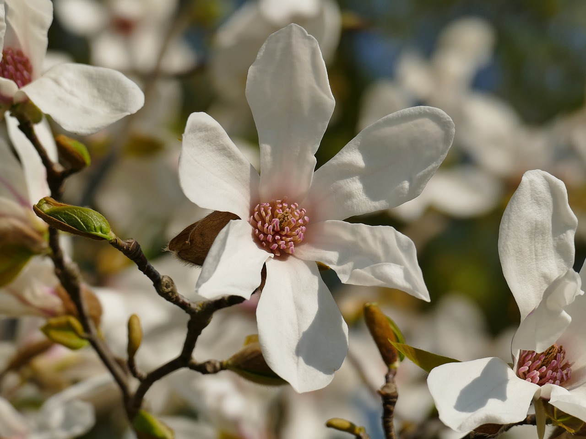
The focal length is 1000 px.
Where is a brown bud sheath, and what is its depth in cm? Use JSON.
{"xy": [199, 237], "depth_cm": 28.0}
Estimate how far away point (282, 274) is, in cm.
28.0
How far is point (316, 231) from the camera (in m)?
0.297
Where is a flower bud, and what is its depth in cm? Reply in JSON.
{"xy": [73, 219], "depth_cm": 26.9}
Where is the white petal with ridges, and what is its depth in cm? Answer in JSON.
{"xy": [288, 110], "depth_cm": 28.6}
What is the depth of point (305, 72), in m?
0.282
